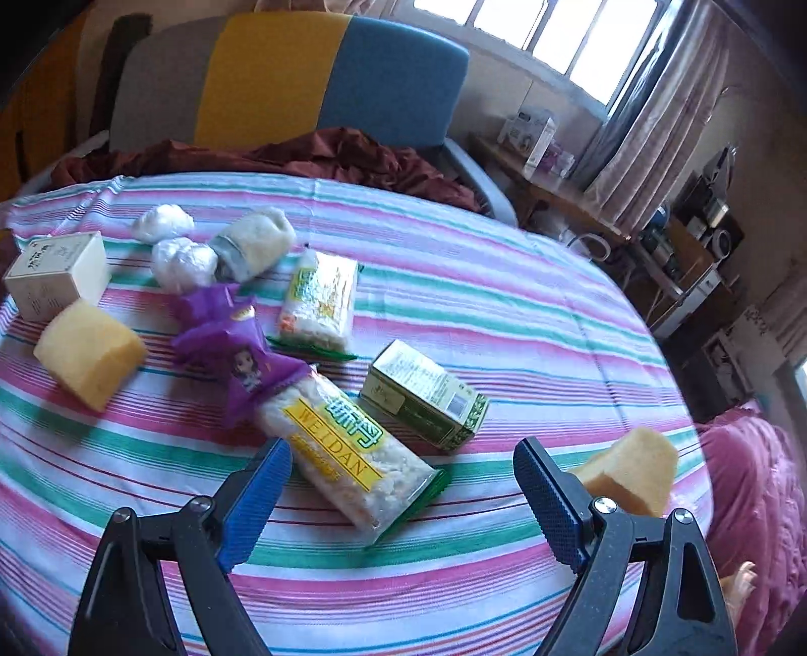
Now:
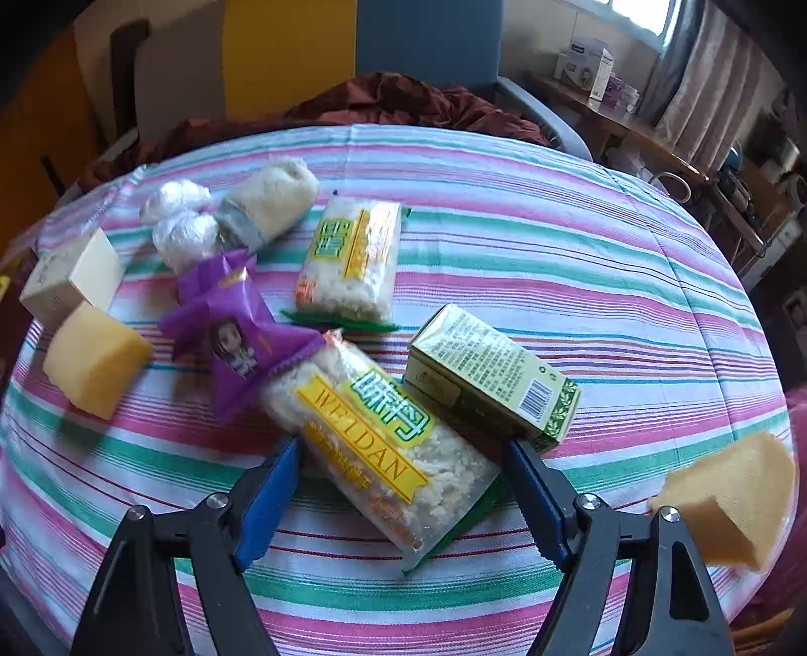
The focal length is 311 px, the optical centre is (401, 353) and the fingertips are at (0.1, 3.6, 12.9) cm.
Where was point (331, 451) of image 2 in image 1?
[310, 453]
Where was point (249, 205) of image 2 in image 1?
[245, 245]
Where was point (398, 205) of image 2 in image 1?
[355, 262]
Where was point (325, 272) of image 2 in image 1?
[302, 310]
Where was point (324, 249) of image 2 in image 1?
[301, 291]
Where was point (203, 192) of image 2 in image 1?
[188, 220]
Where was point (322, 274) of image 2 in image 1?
[300, 311]
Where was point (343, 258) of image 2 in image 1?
[316, 301]
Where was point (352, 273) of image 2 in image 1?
[323, 313]
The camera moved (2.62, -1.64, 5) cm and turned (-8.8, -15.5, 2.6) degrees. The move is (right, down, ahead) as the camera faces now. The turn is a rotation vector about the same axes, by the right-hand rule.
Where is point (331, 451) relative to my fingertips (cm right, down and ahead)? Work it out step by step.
In image 1: (310, 453)
Lens distortion: small
Corrected for the turn = (310, 453) rotated by (8.8, 15.5, -2.6) degrees = (402, 401)
Disparity in x = 402 − 331 = 71 px
Pixels from centre = 402 − 401 = 1 px
Depth = (focal length × move right − pixels from centre × move ahead) / disparity = (311 × 2.62 − 1 × 5) / 71 = (814.82 − 5) / 71 = 809.82 / 71 = 11.4 cm
Right of the camera ≈ -2.7 cm
Down from the camera ≈ 3.8 cm
From the fingertips = (right, down, depth) − fingertips = (-2.7, 3.8, 11.4) − (0.1, 3.6, 12.9) = (-2.8, 0.2, -1.5) cm
Between the fingers? maybe
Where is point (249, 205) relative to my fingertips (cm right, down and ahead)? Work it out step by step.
In image 1: (245, 245)
Lens distortion: large, but it has little effect on this depth
Corrected for the turn = (245, 245) rotated by (8.8, 15.5, -2.6) degrees = (328, 207)
Disparity in x = 328 − 249 = 79 px
Pixels from centre = 328 − 401 = -73 px
Depth = (focal length × move right − pixels from centre × move ahead) / disparity = (311 × 2.62 − (-73) × 5) / 79 = (814.82 − (-365)) / 79 = 1179.82 / 79 = 14.9 cm
Right of the camera ≈ -8.8 cm
Down from the camera ≈ -8.6 cm
From the fingertips = (right, down, depth) − fingertips = (-8.8, -8.6, 14.9) − (0.1, 3.6, 12.9) = (-8.9, -12.2, 2.0) cm
Between the fingers? no
